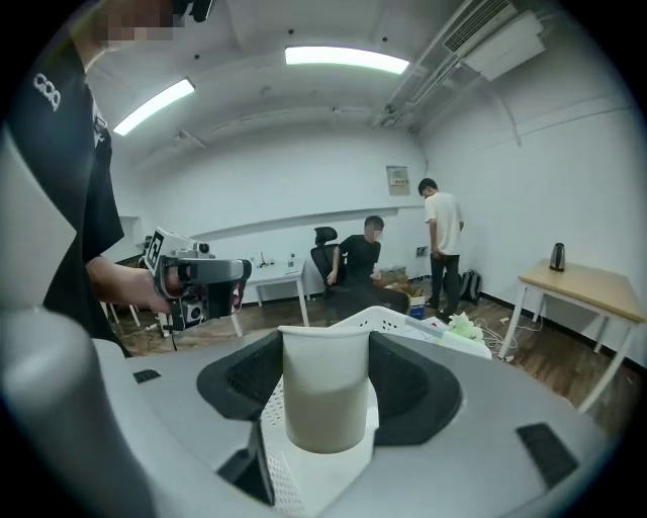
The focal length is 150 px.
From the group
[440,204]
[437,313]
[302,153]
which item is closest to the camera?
[440,204]

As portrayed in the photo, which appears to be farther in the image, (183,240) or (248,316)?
(248,316)

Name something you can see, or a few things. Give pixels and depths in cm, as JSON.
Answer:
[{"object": "cup", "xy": [325, 390], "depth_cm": 8.0}]

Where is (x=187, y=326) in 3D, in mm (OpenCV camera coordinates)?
(-205, 101, 173)

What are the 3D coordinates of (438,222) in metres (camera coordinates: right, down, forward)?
(1.230, -0.398, 1.410)

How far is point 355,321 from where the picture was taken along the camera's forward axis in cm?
32.1

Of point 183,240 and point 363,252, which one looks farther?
point 363,252

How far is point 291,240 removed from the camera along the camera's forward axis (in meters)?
2.552

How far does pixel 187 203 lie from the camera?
2.177 m

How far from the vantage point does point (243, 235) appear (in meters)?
2.454

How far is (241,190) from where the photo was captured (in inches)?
89.17

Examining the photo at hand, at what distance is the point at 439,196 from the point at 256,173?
264.5cm

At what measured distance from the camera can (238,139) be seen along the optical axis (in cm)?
207.6

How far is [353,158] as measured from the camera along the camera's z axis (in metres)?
2.334

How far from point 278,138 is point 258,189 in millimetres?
975

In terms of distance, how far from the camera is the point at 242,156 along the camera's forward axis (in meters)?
2.152

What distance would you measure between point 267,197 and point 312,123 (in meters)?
1.547

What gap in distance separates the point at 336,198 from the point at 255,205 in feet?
4.422
